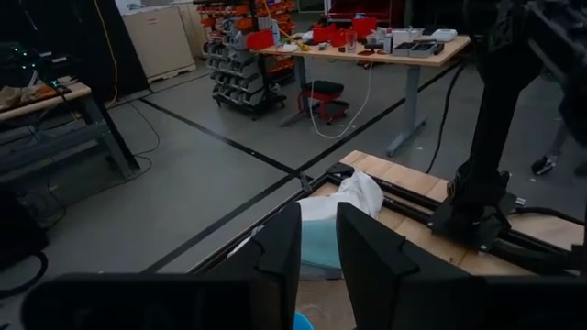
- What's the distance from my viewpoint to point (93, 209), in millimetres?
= 2415
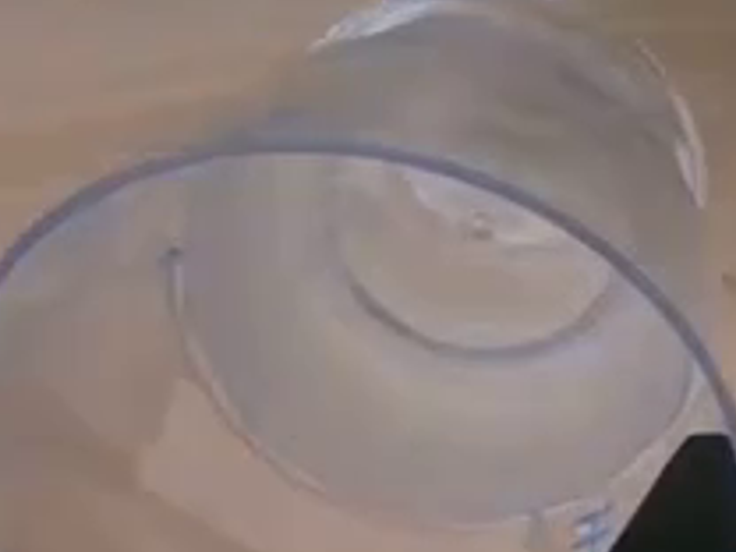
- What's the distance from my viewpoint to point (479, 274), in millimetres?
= 178
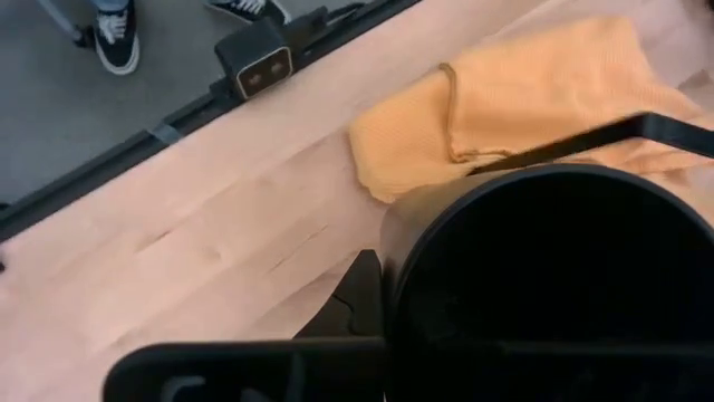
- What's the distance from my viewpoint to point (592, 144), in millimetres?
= 160
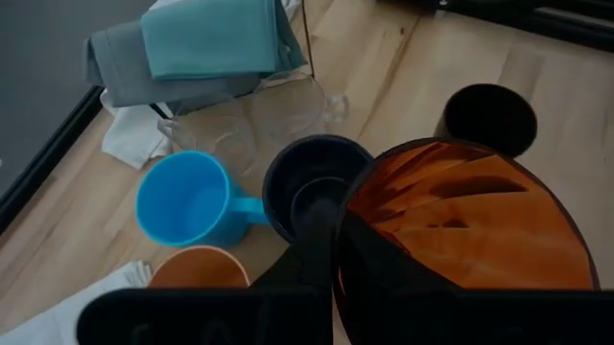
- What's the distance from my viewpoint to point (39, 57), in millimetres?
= 504
